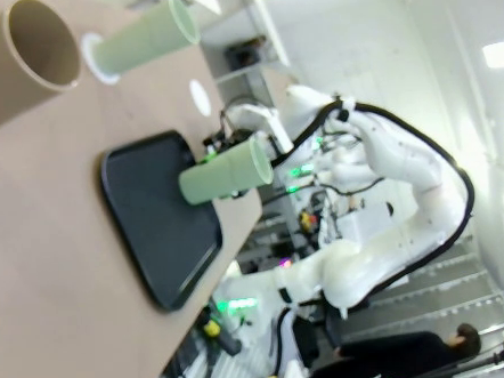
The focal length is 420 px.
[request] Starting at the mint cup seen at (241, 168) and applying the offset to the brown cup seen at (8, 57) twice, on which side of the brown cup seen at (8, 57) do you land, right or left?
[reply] Left
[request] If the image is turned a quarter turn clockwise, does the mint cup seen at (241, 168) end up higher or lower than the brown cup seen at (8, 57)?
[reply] Lower
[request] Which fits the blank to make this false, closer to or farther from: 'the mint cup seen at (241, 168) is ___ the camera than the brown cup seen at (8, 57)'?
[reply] Closer to
